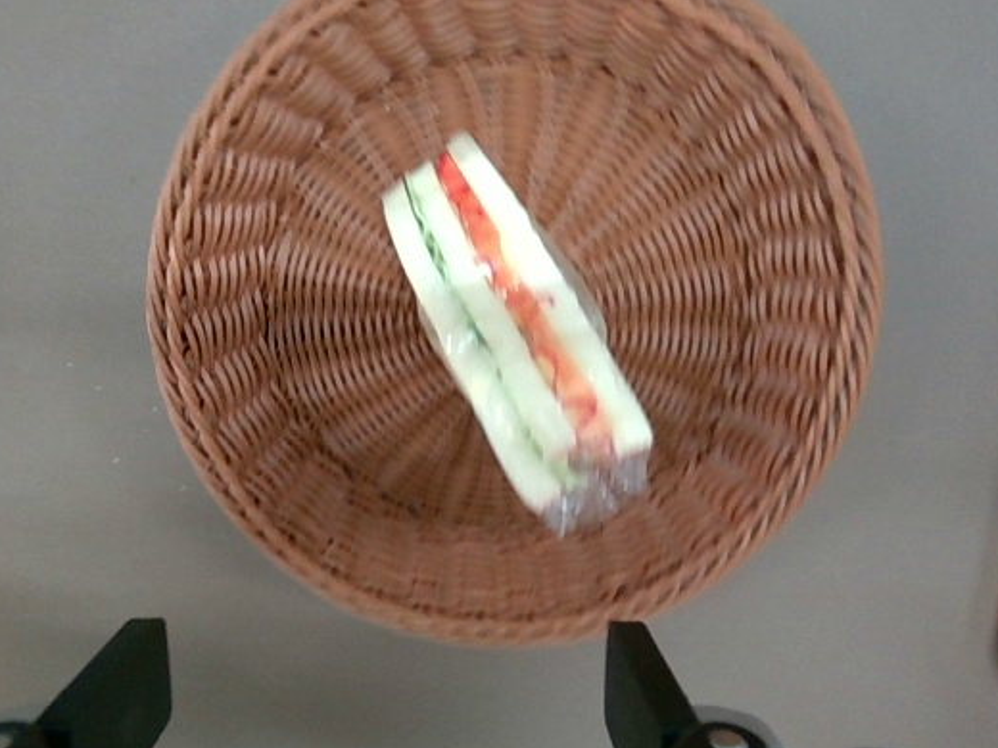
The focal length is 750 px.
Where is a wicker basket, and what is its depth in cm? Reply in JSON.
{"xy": [275, 424], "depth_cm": 34.6}
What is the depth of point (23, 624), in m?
0.406
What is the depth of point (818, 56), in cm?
31.9
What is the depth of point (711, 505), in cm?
33.7
